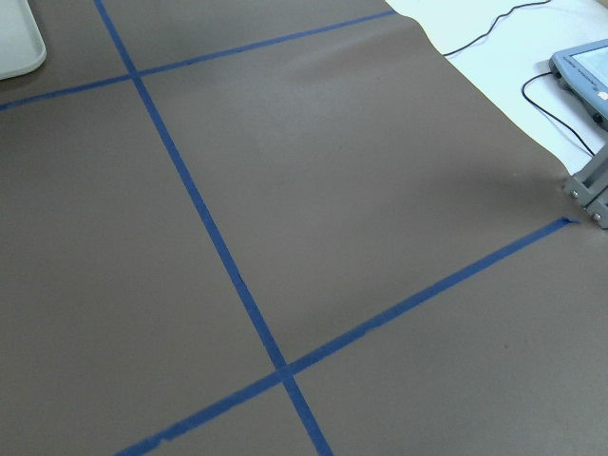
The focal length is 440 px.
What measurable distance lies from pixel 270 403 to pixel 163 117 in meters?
0.336

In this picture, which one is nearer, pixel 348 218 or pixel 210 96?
pixel 348 218

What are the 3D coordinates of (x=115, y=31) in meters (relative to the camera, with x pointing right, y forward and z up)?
(-0.251, 0.580, 0.258)

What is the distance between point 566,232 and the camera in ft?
1.530

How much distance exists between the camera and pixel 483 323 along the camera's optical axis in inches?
15.74

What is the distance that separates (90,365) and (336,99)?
0.395 m

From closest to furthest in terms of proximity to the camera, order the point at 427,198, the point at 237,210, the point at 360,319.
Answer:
the point at 360,319 → the point at 237,210 → the point at 427,198

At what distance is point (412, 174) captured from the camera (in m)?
0.491

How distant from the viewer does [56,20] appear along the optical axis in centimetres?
58.1

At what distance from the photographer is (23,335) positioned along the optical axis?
1.160ft

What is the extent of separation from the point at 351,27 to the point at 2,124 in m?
0.464

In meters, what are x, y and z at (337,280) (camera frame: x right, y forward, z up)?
(0.030, 0.409, -0.051)

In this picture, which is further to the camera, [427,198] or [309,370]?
[427,198]

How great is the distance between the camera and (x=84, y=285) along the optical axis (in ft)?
1.256

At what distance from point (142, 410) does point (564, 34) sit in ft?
3.245

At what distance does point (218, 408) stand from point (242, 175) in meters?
0.234

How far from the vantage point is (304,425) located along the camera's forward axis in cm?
33.8

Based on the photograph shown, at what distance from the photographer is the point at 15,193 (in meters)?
0.427

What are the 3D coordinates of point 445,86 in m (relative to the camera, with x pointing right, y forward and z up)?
(0.185, 0.581, 0.185)

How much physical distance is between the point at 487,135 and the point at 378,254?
23.3cm

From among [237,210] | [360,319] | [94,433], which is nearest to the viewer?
[94,433]

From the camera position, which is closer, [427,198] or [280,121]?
[427,198]

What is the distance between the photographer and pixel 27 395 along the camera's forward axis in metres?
0.330
